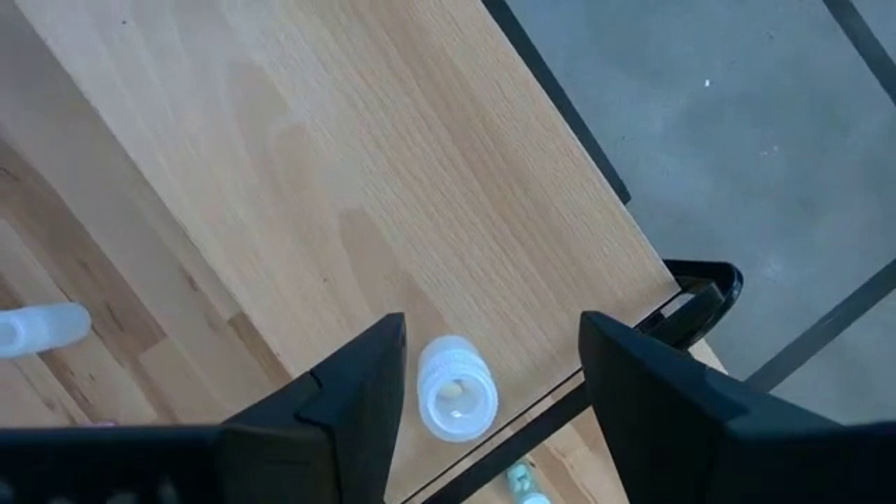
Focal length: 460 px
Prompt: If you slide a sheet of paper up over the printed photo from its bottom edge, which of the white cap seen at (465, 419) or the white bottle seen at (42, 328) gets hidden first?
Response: the white cap

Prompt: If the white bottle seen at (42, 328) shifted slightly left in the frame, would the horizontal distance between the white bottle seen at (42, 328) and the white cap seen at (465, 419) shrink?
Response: no

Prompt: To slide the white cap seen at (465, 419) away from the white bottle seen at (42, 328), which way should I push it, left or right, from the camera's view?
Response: right

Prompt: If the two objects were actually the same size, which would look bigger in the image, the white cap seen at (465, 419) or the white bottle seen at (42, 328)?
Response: the white cap

